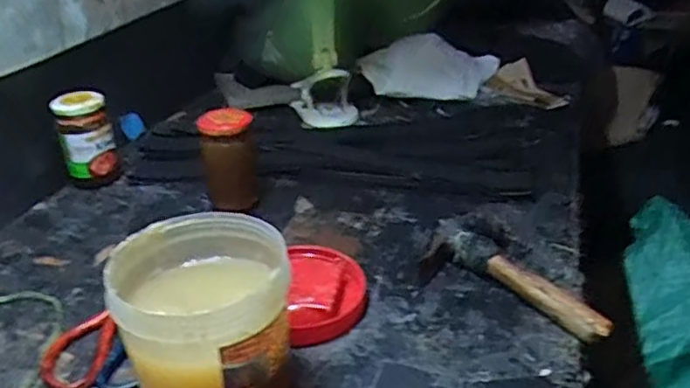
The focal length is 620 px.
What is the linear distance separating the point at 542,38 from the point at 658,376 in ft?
1.898

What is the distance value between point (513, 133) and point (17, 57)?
2.117ft

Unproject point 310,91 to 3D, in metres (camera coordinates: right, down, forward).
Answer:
(-0.052, -0.156, 0.938)

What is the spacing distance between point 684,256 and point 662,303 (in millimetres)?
90

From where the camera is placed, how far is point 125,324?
38.1cm

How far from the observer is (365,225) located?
27.11 inches

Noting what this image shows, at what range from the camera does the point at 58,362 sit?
1.695ft

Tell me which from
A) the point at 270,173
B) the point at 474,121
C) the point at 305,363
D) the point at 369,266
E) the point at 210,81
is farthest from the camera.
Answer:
the point at 210,81

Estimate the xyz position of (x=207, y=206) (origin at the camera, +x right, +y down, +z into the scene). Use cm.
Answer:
(-16.5, 1.5, 73.9)

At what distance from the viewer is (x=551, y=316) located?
535 millimetres

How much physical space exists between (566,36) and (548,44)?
57mm

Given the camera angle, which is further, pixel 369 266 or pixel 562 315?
pixel 369 266

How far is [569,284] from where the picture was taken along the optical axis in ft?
1.914

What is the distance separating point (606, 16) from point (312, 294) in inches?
39.04

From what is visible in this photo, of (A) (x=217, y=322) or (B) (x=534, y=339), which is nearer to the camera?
(A) (x=217, y=322)

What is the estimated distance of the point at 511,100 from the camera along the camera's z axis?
0.966 m

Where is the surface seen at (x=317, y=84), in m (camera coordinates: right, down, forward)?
(-0.041, -0.163, 0.916)

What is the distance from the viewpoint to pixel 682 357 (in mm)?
924

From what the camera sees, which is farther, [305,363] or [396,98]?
[396,98]

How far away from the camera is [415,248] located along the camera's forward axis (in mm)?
644

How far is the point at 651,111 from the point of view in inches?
50.71

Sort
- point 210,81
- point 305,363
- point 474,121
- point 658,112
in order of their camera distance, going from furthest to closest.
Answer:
1. point 658,112
2. point 210,81
3. point 474,121
4. point 305,363

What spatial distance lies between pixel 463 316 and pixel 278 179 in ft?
1.016
